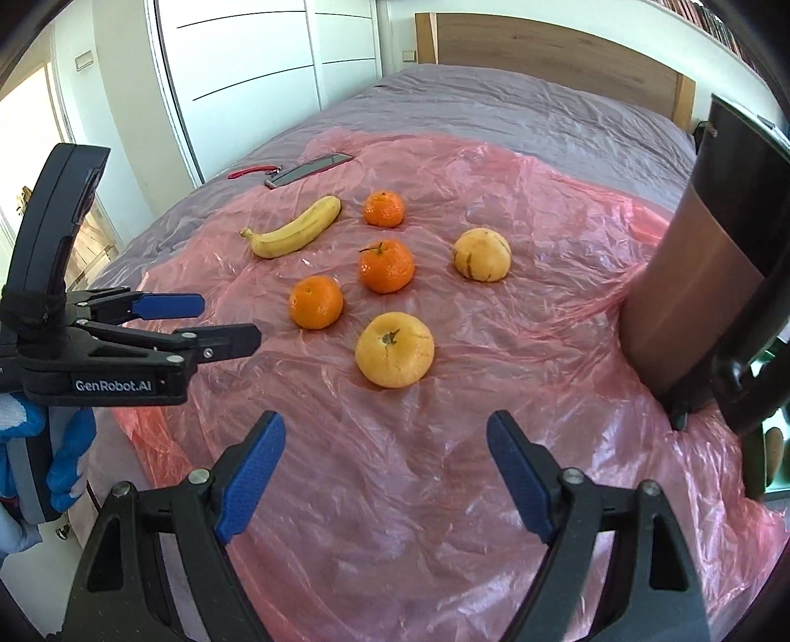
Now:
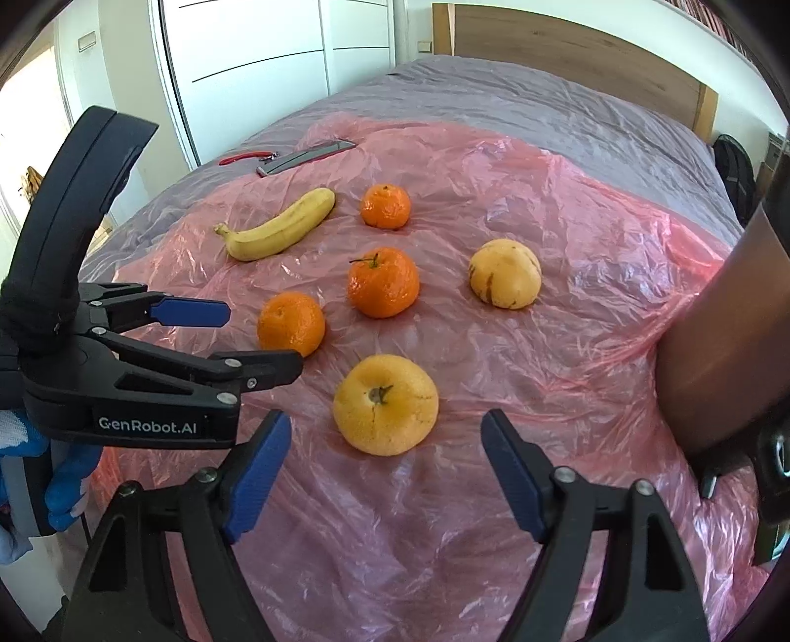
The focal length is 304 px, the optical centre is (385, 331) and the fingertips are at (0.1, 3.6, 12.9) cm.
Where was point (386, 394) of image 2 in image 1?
[395, 336]
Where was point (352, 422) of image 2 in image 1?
[370, 359]
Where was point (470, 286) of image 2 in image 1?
[455, 266]
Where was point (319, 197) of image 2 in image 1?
[327, 203]
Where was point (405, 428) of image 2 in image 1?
[411, 359]
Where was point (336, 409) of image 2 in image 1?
[358, 352]
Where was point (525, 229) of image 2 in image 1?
[498, 220]
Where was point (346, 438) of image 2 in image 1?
[366, 375]
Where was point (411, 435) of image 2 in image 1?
[415, 366]
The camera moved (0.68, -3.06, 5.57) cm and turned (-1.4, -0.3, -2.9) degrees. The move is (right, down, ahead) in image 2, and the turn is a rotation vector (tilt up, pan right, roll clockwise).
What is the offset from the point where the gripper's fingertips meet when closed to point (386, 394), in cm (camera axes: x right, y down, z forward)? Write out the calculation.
In image 1: (395, 336)
Lens distortion: small
With the camera's turn undone = (395, 336) rotated by (1.4, 0.3, 2.9) degrees = (397, 329)
Parallax in y = 329 - 394 = -65 px
Pixels from centre = 329 - 331 = -2 px
Depth = (focal length * move down - pixels from centre * move ahead) / parallax = (304 * (-3.06) - (-2) * 5.57) / (-65) = (-930.24 - (-11.14)) / (-65) = -919.1 / (-65) = 14.1 cm
Right of the camera = (x - centre x) * depth / focal length = (386 - 385) * 14.1 / 304 = 0.0 cm
Down from the camera = (y - centre y) * depth / focal length = (394 - 331) * 14.1 / 304 = 2.9 cm
From the fingertips = (right, down, depth) - fingertips = (0.0, 2.9, 14.1) - (0.1, 3.6, 12.9) = (-0.1, -0.7, 1.2) cm
Is that point where the fingertips would close? maybe
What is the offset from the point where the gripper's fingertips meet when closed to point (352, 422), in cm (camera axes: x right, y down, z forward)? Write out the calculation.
In image 1: (370, 359)
Lens distortion: small
With the camera's turn undone = (370, 359) rotated by (1.4, 0.3, 2.9) degrees = (370, 351)
Parallax in y = 351 - 422 = -71 px
Pixels from centre = 351 - 331 = 20 px
Depth = (focal length * move down - pixels from centre * move ahead) / parallax = (304 * (-3.06) - 20 * 5.57) / (-71) = (-930.24 - 111.4) / (-71) = -1041.64 / (-71) = 14.7 cm
Right of the camera ~ -1.7 cm
Down from the camera ~ 4.5 cm
From the fingertips = (right, down, depth) - fingertips = (-1.7, 4.5, 14.7) - (0.1, 3.6, 12.9) = (-1.8, 0.9, 1.8) cm
Is that point where the fingertips would close? maybe
